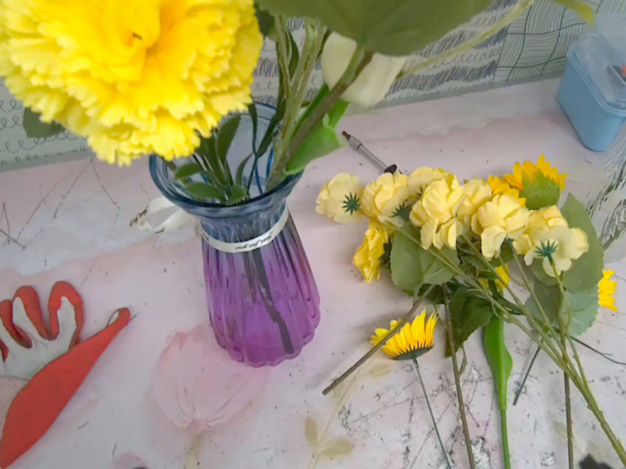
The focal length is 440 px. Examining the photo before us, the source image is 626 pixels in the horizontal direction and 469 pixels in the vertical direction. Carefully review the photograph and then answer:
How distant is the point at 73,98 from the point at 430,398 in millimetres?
371

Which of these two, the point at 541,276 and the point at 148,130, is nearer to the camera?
the point at 148,130

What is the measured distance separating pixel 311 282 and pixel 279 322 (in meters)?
0.049

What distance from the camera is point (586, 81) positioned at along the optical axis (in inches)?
23.19

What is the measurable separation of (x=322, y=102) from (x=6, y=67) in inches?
4.51

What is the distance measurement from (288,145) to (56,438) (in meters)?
0.339

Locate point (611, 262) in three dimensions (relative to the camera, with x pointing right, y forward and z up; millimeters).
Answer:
(359, 482, -31)

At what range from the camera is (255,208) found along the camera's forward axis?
0.894ft

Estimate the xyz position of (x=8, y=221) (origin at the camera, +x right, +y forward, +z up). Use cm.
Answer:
(-35.1, 56.5, 1.3)

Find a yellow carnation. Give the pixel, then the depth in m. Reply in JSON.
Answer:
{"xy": [121, 19], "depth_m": 0.140}

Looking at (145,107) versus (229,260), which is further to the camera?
(229,260)

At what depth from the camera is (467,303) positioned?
1.421 feet

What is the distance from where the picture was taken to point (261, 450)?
39.0 cm

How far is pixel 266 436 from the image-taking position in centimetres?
39.7

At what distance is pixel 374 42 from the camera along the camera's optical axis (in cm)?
14.3

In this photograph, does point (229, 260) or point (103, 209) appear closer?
point (229, 260)

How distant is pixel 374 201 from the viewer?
1.405ft

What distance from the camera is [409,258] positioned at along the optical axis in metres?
0.436
